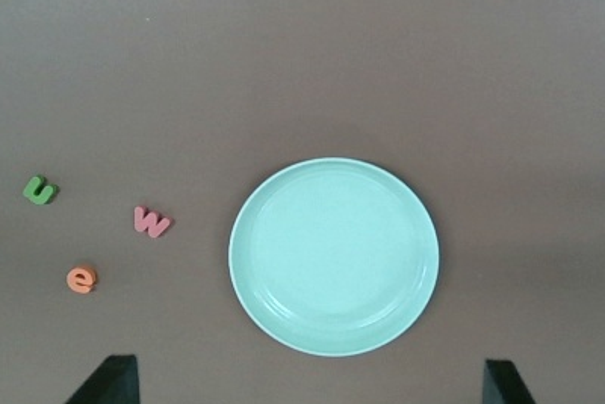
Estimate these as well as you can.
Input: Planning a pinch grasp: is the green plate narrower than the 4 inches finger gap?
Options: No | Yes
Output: No
